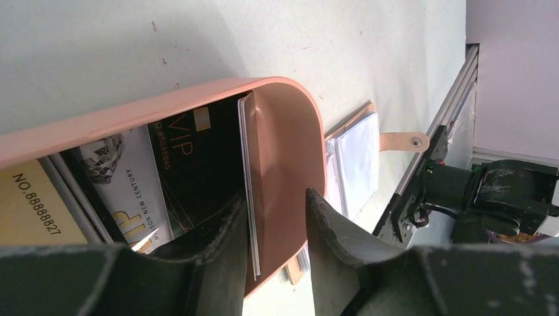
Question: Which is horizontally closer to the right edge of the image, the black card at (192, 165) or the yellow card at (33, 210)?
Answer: The black card.

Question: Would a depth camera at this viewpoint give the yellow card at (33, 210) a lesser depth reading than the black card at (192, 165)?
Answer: Yes.

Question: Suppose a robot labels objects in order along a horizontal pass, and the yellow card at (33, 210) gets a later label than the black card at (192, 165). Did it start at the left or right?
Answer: Right.

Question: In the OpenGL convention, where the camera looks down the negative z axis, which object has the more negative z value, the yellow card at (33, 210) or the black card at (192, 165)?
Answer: The black card.

